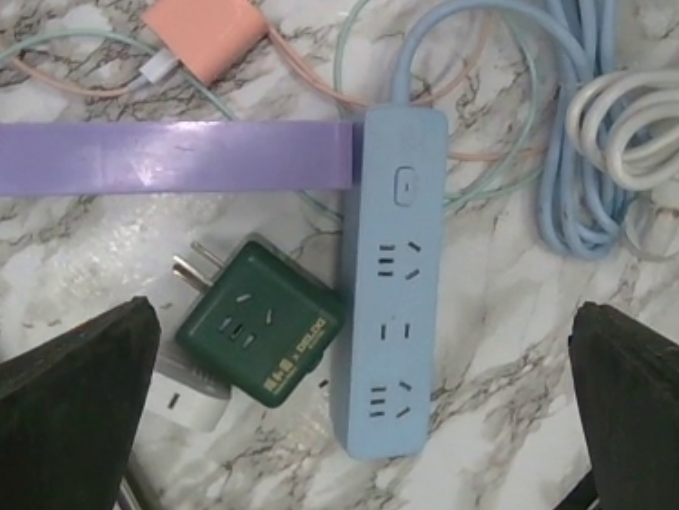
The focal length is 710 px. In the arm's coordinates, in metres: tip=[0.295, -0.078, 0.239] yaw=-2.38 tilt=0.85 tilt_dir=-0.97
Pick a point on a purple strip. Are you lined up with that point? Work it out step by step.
Purple strip: pixel (26, 160)
Where the gripper would land, going straight down: (310, 252)
Error right in the picture ≈ -0.120 m
Error up in the picture ≈ 0.044 m
Picture right, in the arm's axes = (cos(yaw), sin(yaw)) = (cos(-2.38), sin(-2.38)) = (-0.724, -0.690)
Picture up, in the arm's axes = (-sin(yaw), cos(yaw)) = (0.690, -0.724)
Move = error right · picture right + error up · picture up = -0.120 · (-0.724, -0.690) + 0.044 · (0.690, -0.724) = (0.117, 0.051) m
New position = tip + move = (0.295, -0.078) + (0.117, 0.051) = (0.412, -0.027) m
Length of the move = √(0.117² + 0.051²) = 0.128 m
Lined up (within 0.02 m)? 0.128 ≥ 0.02, so no
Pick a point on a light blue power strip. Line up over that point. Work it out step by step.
Light blue power strip: pixel (394, 207)
Where the gripper would land, going straight down: (310, 252)
Error right in the picture ≈ 0.038 m
Error up in the picture ≈ 0.024 m
Picture right, in the arm's axes = (cos(yaw), sin(yaw)) = (cos(-2.38), sin(-2.38)) = (-0.724, -0.690)
Picture up, in the arm's axes = (-sin(yaw), cos(yaw)) = (0.690, -0.724)
Move = error right · picture right + error up · picture up = 0.038 · (-0.724, -0.690) + 0.024 · (0.690, -0.724) = (-0.011, -0.044) m
New position = tip + move = (0.295, -0.078) + (-0.011, -0.044) = (0.284, -0.122) m
Length of the move = √((-0.011)² + (-0.044)²) = 0.045 m
Lined up already (within 0.02 m)? 0.045 ≥ 0.02, so no
